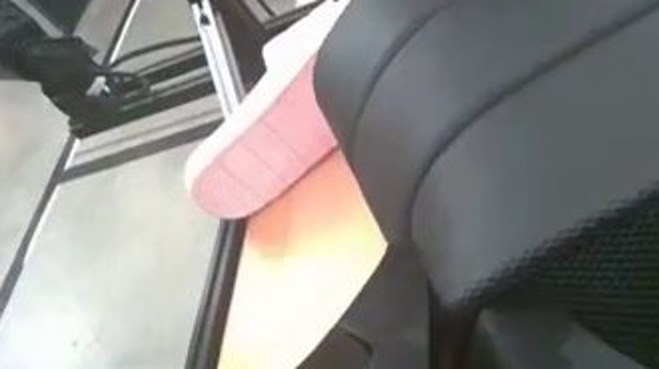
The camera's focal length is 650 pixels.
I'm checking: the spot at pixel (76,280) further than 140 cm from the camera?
Yes
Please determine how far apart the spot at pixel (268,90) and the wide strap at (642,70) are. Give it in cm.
45.8 cm
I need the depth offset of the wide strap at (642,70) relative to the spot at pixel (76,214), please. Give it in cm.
-230.0 cm
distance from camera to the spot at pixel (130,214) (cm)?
221.7 cm
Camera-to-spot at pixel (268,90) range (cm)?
52.7 cm
